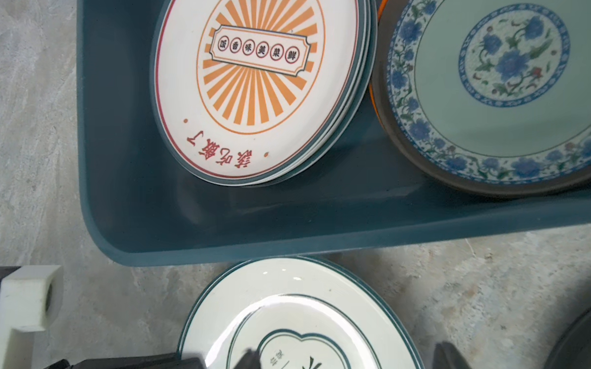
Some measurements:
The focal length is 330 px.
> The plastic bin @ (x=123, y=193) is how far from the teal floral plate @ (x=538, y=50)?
279 millimeters.
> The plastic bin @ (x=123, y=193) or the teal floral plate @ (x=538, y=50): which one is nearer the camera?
The teal floral plate.
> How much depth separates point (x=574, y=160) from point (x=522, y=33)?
24 millimeters.
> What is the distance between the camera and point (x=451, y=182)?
171 millimeters.
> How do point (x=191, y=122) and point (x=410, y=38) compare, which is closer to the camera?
Point (x=410, y=38).
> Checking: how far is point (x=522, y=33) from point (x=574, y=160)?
73 millimeters.
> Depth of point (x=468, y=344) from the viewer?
187 millimeters.
